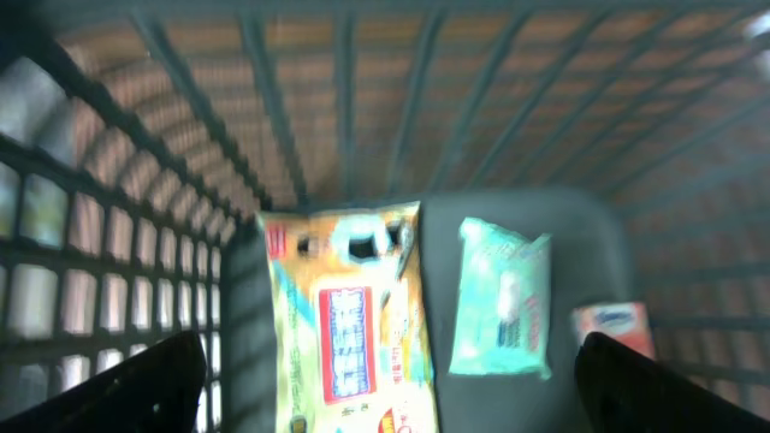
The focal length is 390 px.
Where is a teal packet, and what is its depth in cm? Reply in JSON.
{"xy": [503, 304], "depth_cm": 32.0}
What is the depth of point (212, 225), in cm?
28.5
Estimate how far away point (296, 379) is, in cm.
28.2
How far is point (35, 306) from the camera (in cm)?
14.6
